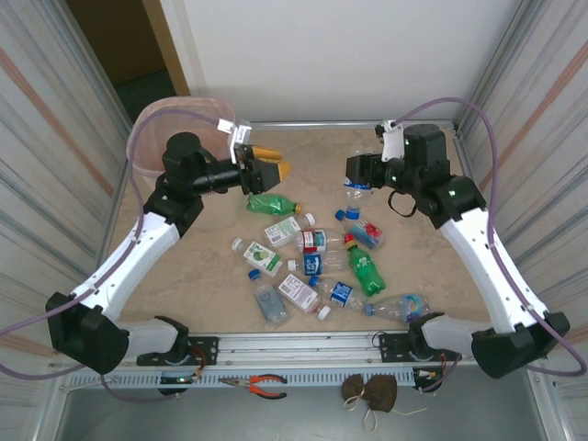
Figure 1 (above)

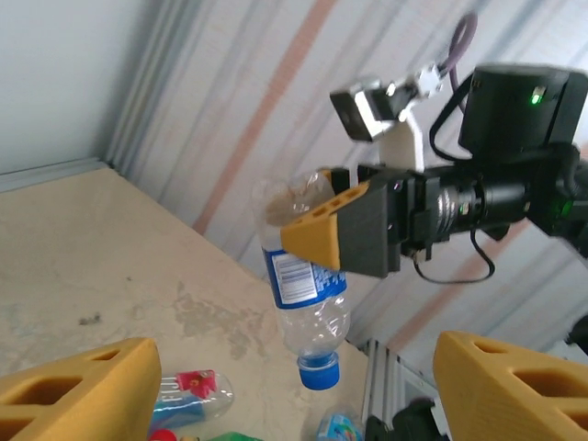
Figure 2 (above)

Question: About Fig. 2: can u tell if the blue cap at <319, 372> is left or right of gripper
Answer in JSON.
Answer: {"answer": "right"}

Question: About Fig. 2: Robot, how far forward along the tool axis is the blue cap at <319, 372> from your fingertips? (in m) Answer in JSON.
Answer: {"answer_m": 0.117}

